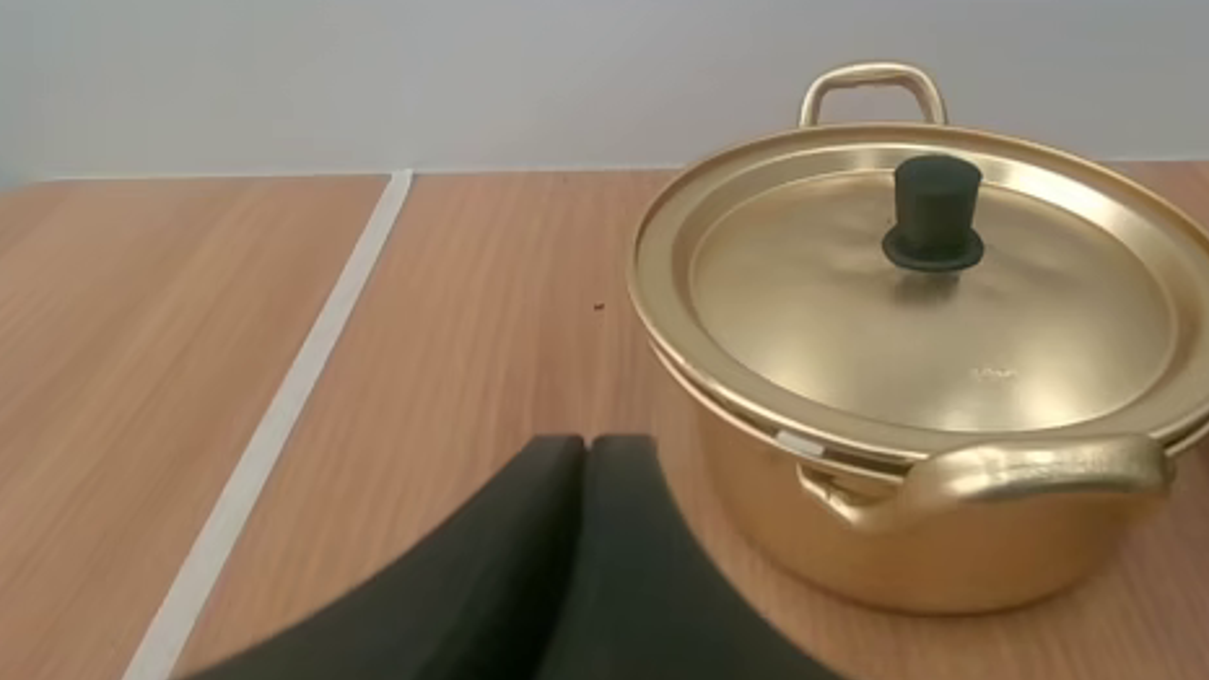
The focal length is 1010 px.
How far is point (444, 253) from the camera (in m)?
0.438
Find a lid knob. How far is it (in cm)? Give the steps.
Location: (937, 185)
Opposite edges: (932, 157), (932, 271)
Size in the image = 271 − 157 = 114 px
Physical size ≈ 3.1 cm
Distance = focal length × physical size / size in the image = 1010 × 3.1 / 114 = 27.5 cm
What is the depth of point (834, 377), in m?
0.248
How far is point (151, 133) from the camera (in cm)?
49.1
